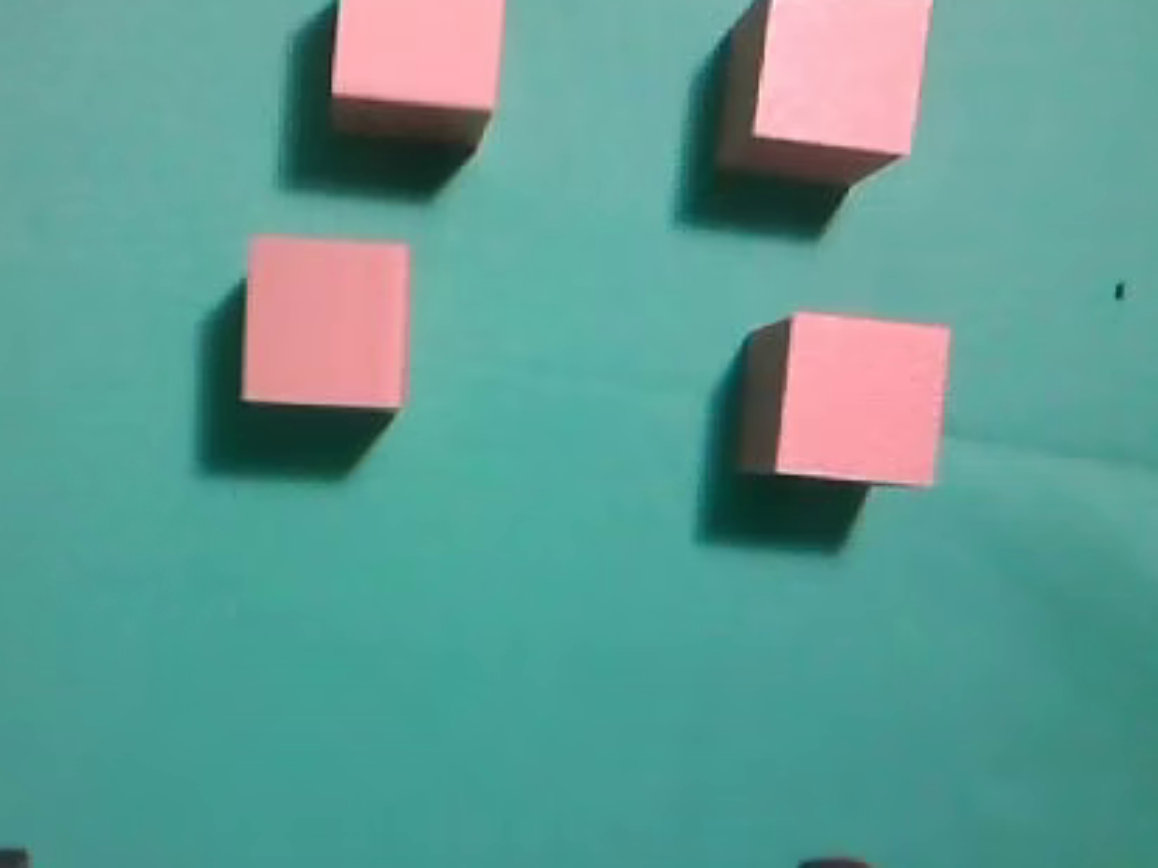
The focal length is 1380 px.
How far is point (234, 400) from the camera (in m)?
0.280
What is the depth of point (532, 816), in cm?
28.6
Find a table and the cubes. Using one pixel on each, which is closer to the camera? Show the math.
Table: at (445, 681), depth: about 28.4 cm
Cubes: at (324, 321), depth: about 25.2 cm
Depths: 25.2 < 28.4
Closer: cubes
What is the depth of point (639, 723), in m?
0.287
